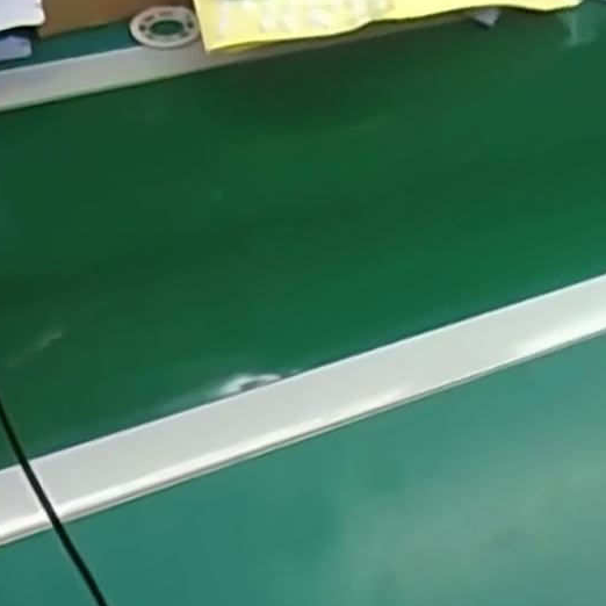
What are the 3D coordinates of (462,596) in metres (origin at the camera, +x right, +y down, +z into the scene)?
(0.098, 0.179, 0.560)

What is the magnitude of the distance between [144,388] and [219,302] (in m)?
0.11

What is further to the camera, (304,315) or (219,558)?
(304,315)

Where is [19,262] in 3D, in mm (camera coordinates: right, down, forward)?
(-248, -36, 806)

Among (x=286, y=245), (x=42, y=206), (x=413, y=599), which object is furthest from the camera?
(x=286, y=245)

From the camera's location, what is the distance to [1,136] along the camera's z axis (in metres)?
0.75

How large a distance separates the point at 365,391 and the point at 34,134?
37.5 centimetres

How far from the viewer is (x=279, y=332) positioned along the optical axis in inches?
35.65

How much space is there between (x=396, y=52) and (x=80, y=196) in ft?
1.04

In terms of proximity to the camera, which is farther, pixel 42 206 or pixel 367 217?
pixel 367 217

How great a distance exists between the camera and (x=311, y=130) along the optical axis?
0.85m

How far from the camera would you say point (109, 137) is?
0.79 metres

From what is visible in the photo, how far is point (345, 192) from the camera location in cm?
88.2

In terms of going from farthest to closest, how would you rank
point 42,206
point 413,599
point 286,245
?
point 286,245, point 42,206, point 413,599

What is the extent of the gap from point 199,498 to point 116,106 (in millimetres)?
370

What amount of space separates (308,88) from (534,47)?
232 mm

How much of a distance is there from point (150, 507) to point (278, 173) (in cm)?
38.5

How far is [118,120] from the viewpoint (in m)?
0.79

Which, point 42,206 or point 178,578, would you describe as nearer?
point 178,578

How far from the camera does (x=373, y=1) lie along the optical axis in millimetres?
683

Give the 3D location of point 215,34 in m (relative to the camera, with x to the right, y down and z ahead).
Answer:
(-0.066, -0.201, 0.663)

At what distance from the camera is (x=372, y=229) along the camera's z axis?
907mm

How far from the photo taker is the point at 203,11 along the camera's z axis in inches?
26.95
